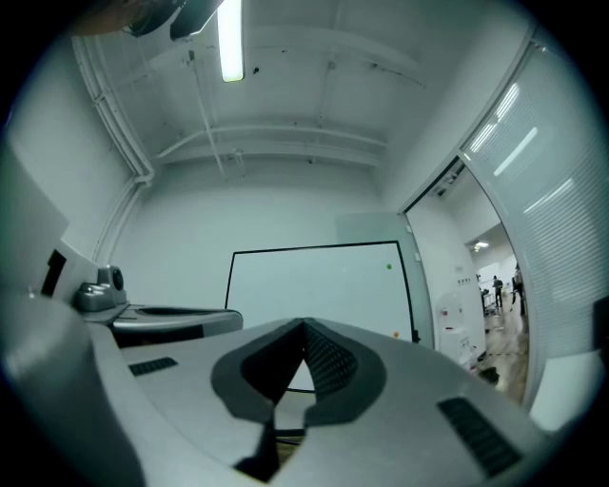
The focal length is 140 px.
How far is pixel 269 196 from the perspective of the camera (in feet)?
5.816

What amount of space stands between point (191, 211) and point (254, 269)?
1408 mm

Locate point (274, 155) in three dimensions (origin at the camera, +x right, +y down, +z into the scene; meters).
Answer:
(-0.512, -1.438, 2.070)

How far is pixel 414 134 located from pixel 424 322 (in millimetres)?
2086

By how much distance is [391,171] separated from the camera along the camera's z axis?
1710mm

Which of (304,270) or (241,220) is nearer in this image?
(304,270)

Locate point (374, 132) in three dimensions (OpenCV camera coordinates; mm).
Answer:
(1048, -1726, 1758)

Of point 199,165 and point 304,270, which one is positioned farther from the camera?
point 199,165

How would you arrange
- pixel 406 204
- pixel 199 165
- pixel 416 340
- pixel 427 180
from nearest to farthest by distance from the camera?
pixel 416 340, pixel 427 180, pixel 406 204, pixel 199 165

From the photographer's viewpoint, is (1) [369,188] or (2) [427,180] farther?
(1) [369,188]

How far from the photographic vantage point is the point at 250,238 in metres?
1.497

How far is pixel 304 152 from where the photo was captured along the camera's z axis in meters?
1.879

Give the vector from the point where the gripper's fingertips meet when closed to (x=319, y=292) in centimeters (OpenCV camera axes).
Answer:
(8.4, 23.1, 71.6)

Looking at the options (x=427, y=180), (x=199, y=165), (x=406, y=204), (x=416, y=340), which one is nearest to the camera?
(x=416, y=340)

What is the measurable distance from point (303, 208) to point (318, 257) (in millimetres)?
990

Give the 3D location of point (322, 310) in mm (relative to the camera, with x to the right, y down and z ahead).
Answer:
(90, 378, 777)

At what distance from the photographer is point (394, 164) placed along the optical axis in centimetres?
163.0

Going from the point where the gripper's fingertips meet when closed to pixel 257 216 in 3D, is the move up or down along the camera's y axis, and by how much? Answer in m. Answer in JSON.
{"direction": "up", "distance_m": 0.386}

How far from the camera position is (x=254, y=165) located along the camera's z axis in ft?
6.585

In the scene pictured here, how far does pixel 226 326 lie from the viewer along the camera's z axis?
0.099m

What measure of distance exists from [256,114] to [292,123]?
51.8 cm

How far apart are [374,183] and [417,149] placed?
94.1 cm

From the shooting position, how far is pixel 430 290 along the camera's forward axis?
4.228 ft

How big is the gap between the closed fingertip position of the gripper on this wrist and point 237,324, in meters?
0.060

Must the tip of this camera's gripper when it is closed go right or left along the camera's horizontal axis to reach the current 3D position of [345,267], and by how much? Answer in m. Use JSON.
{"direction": "right", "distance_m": 0.250}

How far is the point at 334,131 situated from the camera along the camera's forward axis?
1.648 m

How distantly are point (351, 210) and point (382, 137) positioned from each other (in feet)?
4.400
